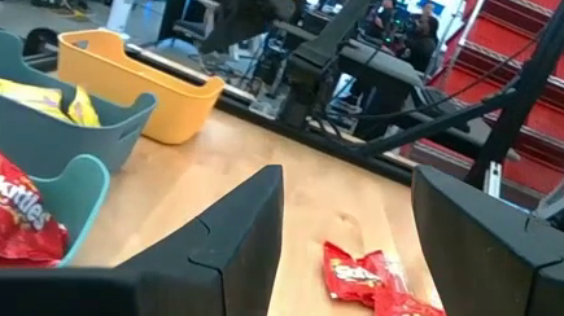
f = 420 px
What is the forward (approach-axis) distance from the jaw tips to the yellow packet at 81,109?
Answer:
28.6cm.
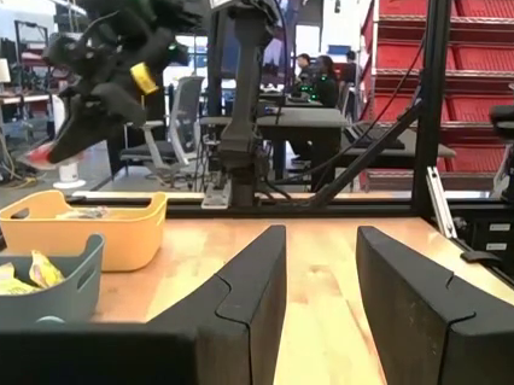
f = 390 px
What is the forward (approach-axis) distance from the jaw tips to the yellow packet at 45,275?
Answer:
24.9cm.
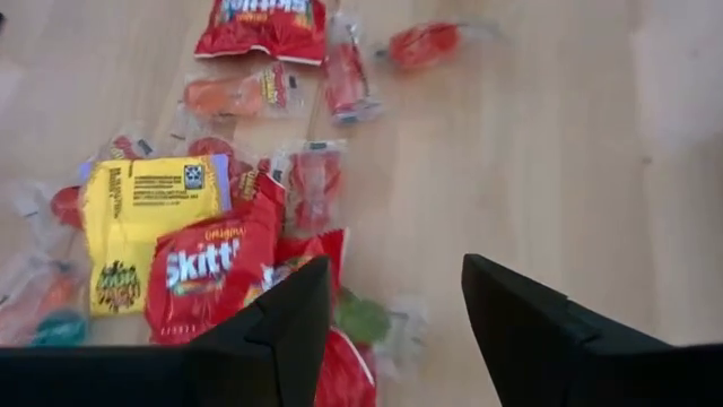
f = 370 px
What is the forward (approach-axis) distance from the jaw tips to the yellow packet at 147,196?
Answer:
7.4cm.
